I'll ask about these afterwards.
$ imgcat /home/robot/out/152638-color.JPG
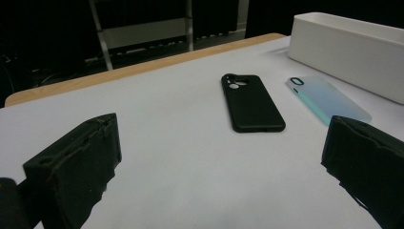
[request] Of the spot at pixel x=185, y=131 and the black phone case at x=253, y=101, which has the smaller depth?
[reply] The spot at pixel x=185, y=131.
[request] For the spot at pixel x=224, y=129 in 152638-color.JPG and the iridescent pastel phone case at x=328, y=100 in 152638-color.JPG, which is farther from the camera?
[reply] The iridescent pastel phone case at x=328, y=100 in 152638-color.JPG.
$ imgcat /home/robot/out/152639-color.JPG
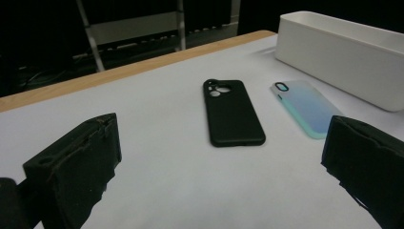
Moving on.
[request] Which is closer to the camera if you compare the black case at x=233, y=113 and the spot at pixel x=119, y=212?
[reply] The spot at pixel x=119, y=212.
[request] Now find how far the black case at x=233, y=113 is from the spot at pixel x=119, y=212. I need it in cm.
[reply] 20.1 cm.
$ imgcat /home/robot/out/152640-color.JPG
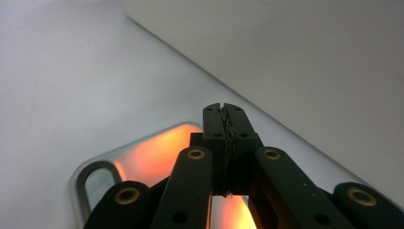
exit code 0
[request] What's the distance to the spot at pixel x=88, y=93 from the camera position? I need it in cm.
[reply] 13.2 cm.
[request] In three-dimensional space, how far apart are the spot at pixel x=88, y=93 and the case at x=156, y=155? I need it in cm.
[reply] 6.2 cm.
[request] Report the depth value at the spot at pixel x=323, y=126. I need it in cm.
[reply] 11.2 cm.
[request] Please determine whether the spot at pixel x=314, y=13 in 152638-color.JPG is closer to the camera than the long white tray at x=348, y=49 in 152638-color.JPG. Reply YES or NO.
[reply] NO.
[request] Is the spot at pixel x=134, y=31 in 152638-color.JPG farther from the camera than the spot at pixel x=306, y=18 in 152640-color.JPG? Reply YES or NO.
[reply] YES.
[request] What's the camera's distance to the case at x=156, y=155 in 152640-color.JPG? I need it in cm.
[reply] 11.7 cm.
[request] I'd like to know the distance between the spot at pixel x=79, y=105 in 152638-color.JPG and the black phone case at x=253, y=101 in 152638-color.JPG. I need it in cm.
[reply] 29.0 cm.
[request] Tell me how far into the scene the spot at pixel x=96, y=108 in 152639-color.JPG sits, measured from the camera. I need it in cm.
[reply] 34.5 cm.
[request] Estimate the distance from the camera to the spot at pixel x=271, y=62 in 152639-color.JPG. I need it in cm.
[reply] 48.4 cm.
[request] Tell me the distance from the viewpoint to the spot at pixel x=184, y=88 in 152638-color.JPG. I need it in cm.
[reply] 39.4 cm.
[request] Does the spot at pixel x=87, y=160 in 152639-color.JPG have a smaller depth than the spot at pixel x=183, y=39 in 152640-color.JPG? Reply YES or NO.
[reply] YES.
